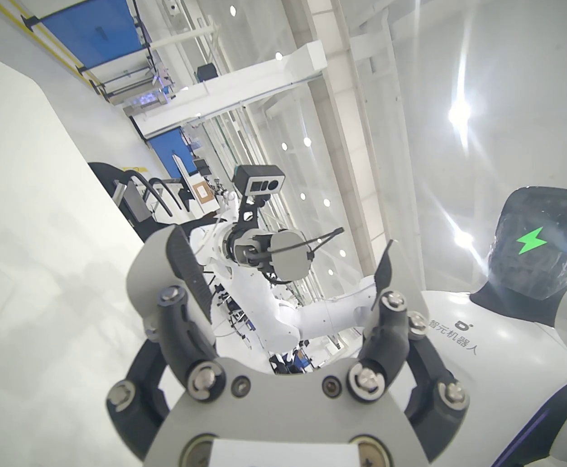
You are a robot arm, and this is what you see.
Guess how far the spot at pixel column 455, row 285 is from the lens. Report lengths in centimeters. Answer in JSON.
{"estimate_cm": 427.1}
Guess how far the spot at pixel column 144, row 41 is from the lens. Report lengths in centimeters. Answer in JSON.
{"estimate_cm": 304.9}
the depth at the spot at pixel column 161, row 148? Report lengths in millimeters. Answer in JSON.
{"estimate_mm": 4723}
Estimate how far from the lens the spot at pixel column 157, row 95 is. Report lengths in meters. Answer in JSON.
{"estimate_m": 3.999}
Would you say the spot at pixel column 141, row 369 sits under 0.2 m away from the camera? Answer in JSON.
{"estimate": true}
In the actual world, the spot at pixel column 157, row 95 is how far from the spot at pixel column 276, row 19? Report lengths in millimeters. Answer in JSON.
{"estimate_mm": 2777}
